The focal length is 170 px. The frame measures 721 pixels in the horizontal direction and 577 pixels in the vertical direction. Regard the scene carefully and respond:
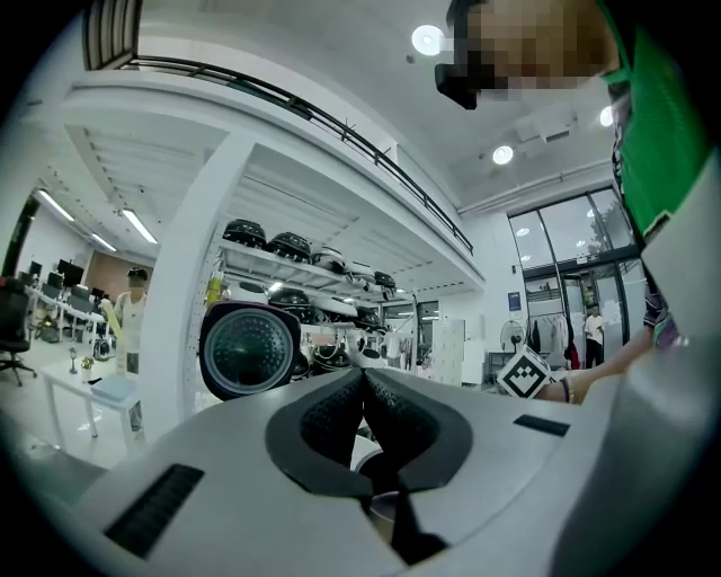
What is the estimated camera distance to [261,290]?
1088 mm

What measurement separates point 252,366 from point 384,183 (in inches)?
75.45

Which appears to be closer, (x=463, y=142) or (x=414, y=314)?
(x=414, y=314)

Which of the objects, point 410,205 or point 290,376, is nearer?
point 290,376

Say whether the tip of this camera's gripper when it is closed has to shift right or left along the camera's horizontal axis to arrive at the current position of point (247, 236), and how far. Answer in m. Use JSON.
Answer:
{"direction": "left", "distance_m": 0.721}

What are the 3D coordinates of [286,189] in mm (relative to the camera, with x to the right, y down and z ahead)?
(-883, -1136, 1759)

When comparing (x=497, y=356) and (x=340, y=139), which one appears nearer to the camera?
(x=340, y=139)

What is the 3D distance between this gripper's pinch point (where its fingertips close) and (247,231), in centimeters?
115.8

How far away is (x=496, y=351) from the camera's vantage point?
10.965 ft

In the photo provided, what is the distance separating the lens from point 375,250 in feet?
10.41

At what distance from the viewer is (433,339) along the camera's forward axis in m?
4.54

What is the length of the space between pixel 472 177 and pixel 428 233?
420.7 centimetres

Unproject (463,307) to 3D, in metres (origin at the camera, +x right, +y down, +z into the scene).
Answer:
(2.886, 0.597, 4.395)

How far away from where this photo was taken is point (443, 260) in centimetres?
276.4

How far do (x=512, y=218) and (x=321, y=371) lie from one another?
6.07 metres

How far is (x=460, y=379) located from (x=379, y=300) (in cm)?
329.2

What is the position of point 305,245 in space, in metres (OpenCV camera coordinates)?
(-0.409, -0.301, 1.196)

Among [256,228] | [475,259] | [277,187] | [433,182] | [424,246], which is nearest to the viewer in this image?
[256,228]

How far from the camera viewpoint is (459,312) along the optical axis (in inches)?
175.13

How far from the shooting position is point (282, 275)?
1.55 meters

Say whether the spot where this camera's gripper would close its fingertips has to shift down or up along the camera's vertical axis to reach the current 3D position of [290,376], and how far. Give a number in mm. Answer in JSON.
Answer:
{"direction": "down", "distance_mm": 219}

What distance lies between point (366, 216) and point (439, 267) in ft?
7.98

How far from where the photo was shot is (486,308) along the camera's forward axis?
3.89 metres

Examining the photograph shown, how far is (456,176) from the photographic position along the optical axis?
438.7 centimetres

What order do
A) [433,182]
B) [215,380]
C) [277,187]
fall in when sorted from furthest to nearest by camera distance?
[433,182] > [277,187] > [215,380]

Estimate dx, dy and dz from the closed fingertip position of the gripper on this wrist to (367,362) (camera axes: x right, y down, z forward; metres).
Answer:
(0.049, 0.656, 1.392)

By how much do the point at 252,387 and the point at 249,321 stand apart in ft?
0.61
